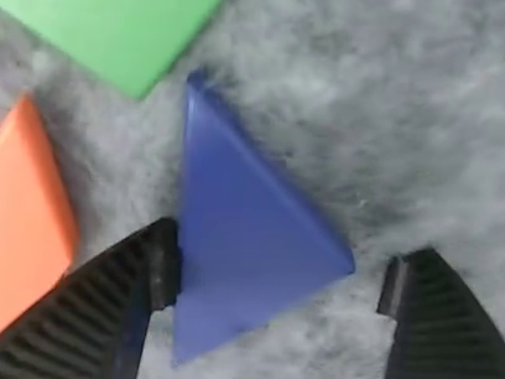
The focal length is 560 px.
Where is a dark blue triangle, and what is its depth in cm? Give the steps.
Location: (259, 249)
Opposite edges: (179, 218), (329, 225)
Span in pixels = sqrt((329 - 179)^2 + (225 - 218)^2) = 150 px
True span ≈ 3.1 cm
Depth = focal length * true span / span in pixels = 560 * 3.1 / 150 = 11.6 cm
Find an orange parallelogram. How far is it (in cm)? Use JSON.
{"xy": [0, 249], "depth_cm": 11.9}
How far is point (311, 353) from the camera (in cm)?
13.4
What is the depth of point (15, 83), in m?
0.103
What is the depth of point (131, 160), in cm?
11.0
